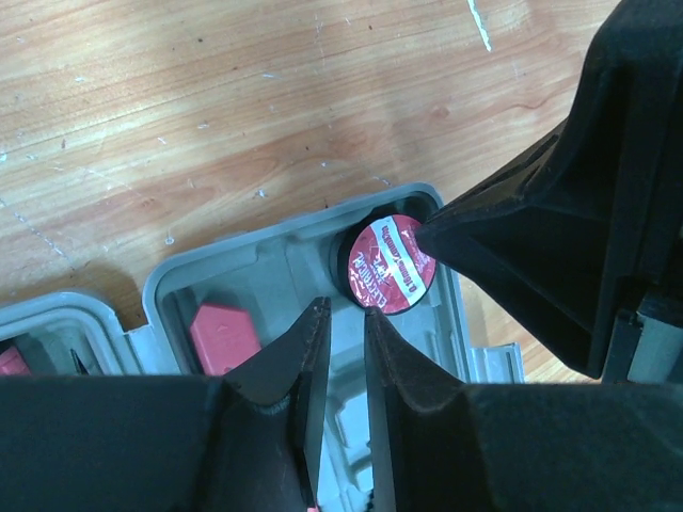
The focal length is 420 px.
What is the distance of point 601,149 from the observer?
7.6 cm

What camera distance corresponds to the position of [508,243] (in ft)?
0.419

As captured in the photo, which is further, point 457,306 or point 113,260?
point 457,306

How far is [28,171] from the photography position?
137 millimetres

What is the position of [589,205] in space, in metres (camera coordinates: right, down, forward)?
(0.050, -0.011, 0.085)

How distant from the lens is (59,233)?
143 mm

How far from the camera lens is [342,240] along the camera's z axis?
17.1 centimetres

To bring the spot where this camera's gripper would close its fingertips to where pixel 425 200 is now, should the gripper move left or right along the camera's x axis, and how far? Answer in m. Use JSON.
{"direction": "right", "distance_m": 0.033}

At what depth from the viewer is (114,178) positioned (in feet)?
0.482

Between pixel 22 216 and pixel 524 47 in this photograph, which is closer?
pixel 22 216

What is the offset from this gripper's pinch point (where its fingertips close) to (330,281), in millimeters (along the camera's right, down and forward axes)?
(-7, -9, 30)

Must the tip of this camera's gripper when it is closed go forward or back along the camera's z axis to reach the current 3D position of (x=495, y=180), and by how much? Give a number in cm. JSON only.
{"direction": "back", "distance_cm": 2.1}

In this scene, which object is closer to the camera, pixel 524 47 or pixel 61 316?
pixel 61 316

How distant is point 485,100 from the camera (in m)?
0.205

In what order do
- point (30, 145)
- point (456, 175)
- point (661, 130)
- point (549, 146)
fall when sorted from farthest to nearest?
1. point (456, 175)
2. point (30, 145)
3. point (549, 146)
4. point (661, 130)

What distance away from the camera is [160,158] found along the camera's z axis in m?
0.152

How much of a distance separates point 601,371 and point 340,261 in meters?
0.096

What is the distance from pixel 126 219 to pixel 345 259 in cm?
8.2

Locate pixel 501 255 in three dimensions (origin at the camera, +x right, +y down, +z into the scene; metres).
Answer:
(0.048, -0.001, 0.131)

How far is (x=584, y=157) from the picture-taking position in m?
0.078

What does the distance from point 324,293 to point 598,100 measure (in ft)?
0.427

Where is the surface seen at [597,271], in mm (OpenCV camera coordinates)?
(66, 3, 110)

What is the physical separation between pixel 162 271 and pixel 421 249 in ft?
0.316

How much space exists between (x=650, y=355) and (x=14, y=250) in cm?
18.5

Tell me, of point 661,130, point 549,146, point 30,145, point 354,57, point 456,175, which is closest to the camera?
point 661,130

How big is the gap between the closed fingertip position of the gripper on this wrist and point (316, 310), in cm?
2.1
